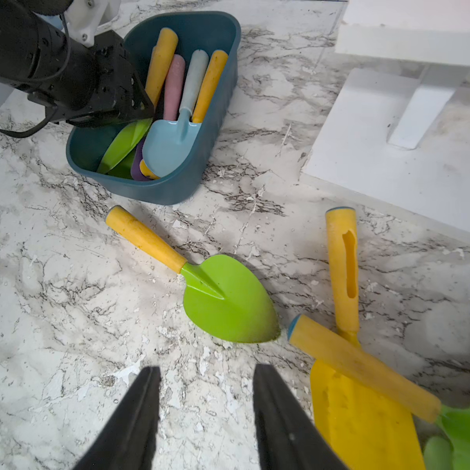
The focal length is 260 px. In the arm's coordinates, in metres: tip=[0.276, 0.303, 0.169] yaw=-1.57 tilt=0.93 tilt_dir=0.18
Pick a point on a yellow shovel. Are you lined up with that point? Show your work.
Yellow shovel: at (366, 426)
Spot straight below the gripper: (240, 374)
Gap right in the picture: about 0.093 m
Gap up in the picture: about -0.032 m
Picture right, in the arm's axes = (cos(yaw), sin(yaw)) = (cos(-1.57), sin(-1.57)) = (0.001, -1.000)
Picture up, in the arm's axes = (-sin(yaw), cos(yaw)) = (1.000, 0.001)
Move = gap right * picture right + gap up * picture up = 0.093 * (0.001, -1.000) + (-0.032) * (1.000, 0.001) = (-0.032, -0.093) m
New position = tip + move = (0.276, 0.303) + (-0.032, -0.093) = (0.244, 0.210) m
Distance to move = sqrt((-0.032)^2 + (-0.093)^2) = 0.098 m
Lined up (within 0.02 m)? 0.098 >= 0.02, so no
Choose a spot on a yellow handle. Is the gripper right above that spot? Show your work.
Yellow handle: at (120, 219)
Spot straight below the gripper: (240, 374)
Gap right in the picture: about -0.118 m
Gap up in the picture: about 0.139 m
Picture right, in the arm's axes = (cos(yaw), sin(yaw)) = (cos(-1.57), sin(-1.57)) = (0.001, -1.000)
Picture up, in the arm's axes = (-sin(yaw), cos(yaw)) = (1.000, 0.001)
Move = gap right * picture right + gap up * picture up = -0.118 * (0.001, -1.000) + 0.139 * (1.000, 0.001) = (0.139, 0.118) m
New position = tip + move = (0.276, 0.303) + (0.139, 0.118) = (0.415, 0.421) m
Distance to move = sqrt(0.139^2 + 0.118^2) = 0.182 m
Lined up (within 0.02 m)? 0.182 >= 0.02, so no
